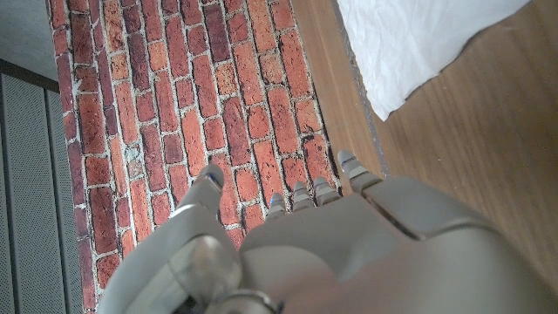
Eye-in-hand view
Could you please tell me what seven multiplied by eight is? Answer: Seven multiplied by eight is fifty-six.
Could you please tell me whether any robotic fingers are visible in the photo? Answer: Yes, they are.
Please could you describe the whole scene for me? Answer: A grey robotic hand reaches in from the bottom of the view, over a surface with a red brick pattern. To the right is a brown wood-look surface with a thin, white, cloth-like or paper-like item on it. Along the left edge there is a grey area with a darker, ribbed or panelled section below it.
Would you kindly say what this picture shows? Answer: The picture shows a grey robotic hand over a brick-patterned surface, with a brown wood-look surface and a white, tissue-like material beside it.
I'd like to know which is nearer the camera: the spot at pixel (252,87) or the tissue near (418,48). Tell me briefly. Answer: Pretty sure it's the tissue near (418,48).
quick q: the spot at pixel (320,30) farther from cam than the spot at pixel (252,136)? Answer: no
